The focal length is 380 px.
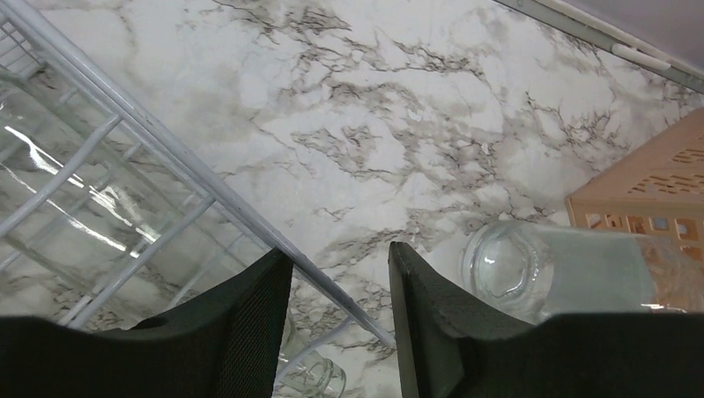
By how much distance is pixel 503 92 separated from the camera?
37.8 centimetres

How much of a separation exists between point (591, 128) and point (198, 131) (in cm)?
42.9

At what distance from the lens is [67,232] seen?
226 mm

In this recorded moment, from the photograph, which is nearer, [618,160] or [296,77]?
[296,77]

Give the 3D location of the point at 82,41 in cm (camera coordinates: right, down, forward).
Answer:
(-16.0, -9.4, 22.8)

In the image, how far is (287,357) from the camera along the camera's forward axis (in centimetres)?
28.9

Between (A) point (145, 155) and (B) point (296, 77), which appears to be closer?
(A) point (145, 155)

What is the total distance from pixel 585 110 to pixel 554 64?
71 millimetres

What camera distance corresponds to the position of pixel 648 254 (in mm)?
245

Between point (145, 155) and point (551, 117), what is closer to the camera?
point (145, 155)

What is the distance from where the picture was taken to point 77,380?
0.040 metres

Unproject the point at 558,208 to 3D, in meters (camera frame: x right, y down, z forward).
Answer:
(0.230, 0.010, 0.419)

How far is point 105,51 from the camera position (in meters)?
0.233

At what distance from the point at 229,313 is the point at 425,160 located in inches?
11.04

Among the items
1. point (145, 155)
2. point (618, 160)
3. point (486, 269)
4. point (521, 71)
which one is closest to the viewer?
point (145, 155)

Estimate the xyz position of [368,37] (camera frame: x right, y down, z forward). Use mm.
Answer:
(14, -132, 311)

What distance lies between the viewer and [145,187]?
0.802 feet

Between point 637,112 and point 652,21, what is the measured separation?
0.107 metres

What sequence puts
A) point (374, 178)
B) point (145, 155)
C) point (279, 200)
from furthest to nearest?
point (374, 178) → point (279, 200) → point (145, 155)

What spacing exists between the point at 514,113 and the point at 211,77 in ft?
0.947

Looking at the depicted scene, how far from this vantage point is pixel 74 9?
22.6 cm

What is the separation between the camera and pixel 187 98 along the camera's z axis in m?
0.254

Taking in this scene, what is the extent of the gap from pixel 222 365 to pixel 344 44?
0.277 m
